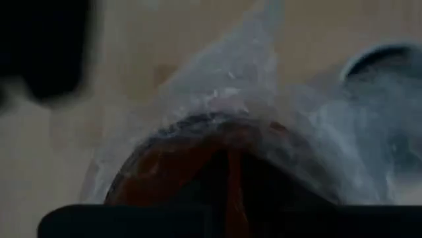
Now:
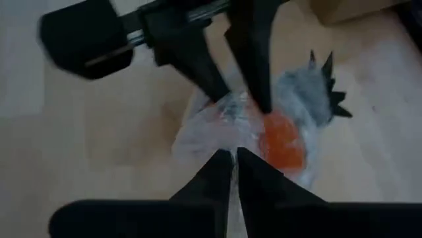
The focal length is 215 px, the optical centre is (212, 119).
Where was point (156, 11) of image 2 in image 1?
moved
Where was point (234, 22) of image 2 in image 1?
moved
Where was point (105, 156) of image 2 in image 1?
[69, 131]
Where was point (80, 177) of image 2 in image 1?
[37, 154]
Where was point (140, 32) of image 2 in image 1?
moved
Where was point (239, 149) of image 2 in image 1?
on the gripper
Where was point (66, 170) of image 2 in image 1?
[21, 142]
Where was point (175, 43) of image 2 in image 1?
moved
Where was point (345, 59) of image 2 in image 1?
out of view
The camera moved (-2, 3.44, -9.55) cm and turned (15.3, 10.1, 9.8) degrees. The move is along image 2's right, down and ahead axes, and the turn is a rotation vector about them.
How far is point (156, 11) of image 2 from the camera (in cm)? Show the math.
Match in image 1: it moved, so can't triangulate
Estimated depth: about 12.0 cm
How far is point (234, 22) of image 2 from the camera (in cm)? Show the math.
Match in image 1: it moved, so can't triangulate
Estimated depth: about 15.3 cm
